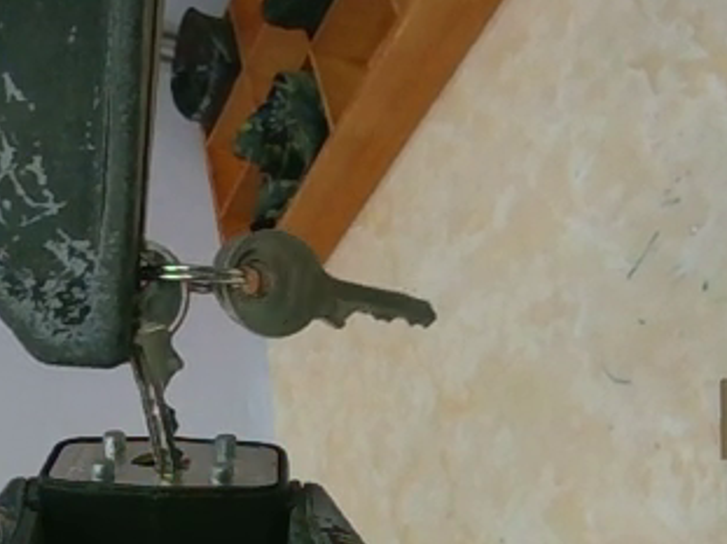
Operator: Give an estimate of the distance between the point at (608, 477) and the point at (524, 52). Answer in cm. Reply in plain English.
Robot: Straight-line distance, the point at (608, 477) to the point at (524, 52): 23.8 cm.
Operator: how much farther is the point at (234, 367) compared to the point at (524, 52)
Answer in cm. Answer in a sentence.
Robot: The depth offset of the point at (234, 367) relative to the point at (524, 52) is 23.0 cm.
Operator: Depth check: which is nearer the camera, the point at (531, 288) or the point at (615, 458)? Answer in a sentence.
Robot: Looking at the point at (531, 288) and the point at (615, 458), the camera sits closer to the point at (615, 458).
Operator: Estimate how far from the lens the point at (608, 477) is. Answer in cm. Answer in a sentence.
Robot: The distance from the camera to the point at (608, 477) is 47.2 cm.
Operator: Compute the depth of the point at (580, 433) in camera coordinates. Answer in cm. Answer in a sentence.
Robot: As far as I can tell, the point at (580, 433) is 49.3 cm from the camera.
